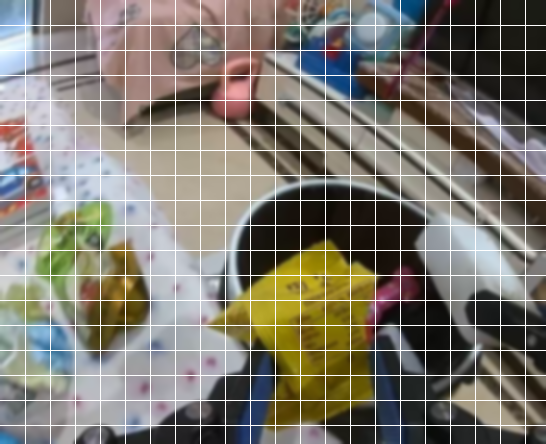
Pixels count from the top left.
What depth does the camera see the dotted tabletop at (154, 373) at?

Maybe 18.8 cm.

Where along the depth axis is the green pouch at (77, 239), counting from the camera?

21.2 cm or so.

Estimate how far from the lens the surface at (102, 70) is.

Close to 120.0 cm.

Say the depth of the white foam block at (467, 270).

15.2 cm.

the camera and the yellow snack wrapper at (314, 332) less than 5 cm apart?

No

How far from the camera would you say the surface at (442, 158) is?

Approximately 83.7 cm.

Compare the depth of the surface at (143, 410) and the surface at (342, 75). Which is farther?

It would be the surface at (342, 75).

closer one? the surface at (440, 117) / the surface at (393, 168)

The surface at (440, 117) sits closer.

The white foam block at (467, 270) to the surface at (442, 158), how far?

Straight line: 79.2 cm.

